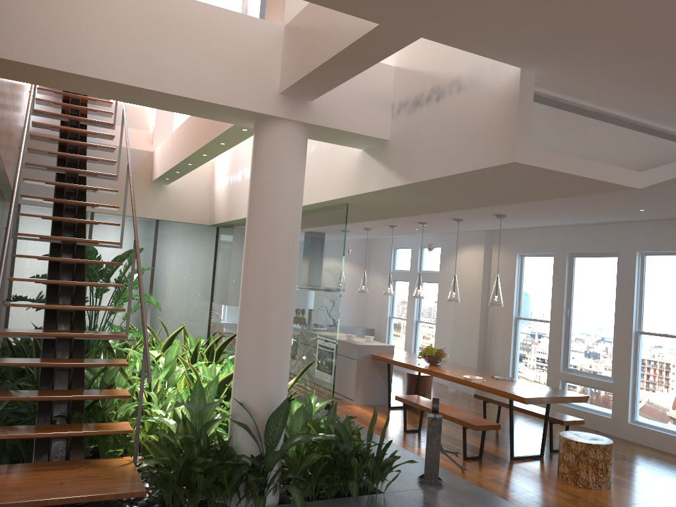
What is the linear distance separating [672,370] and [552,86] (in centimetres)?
536

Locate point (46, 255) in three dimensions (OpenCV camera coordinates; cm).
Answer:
(-286, 2, 574)

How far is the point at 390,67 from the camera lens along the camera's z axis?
12.2 feet

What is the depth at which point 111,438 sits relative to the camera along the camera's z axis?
12.7 feet

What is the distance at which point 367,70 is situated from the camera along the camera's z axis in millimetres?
3633

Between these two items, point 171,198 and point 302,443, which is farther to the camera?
point 171,198

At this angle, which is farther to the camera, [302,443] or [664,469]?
[664,469]

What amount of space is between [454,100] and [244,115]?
1.19 meters

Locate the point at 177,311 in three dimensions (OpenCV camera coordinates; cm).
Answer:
(-202, 74, 740)

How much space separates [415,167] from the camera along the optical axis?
3.41 meters

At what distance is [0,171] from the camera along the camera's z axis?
423 centimetres

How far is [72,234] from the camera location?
497 centimetres

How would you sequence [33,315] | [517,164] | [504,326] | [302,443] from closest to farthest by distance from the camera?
[517,164], [302,443], [33,315], [504,326]

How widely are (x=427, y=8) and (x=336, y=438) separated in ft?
8.10

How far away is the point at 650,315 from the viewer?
7.23 meters

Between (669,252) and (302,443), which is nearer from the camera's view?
(302,443)

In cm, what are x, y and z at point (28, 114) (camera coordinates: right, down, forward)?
(-259, -116, 489)

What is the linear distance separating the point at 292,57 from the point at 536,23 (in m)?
1.41

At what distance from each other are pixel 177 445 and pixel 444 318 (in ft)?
25.7

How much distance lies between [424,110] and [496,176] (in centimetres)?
63

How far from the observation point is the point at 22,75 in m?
2.97

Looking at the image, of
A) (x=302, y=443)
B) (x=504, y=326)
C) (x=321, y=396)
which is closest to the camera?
(x=302, y=443)

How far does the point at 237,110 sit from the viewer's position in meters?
3.30
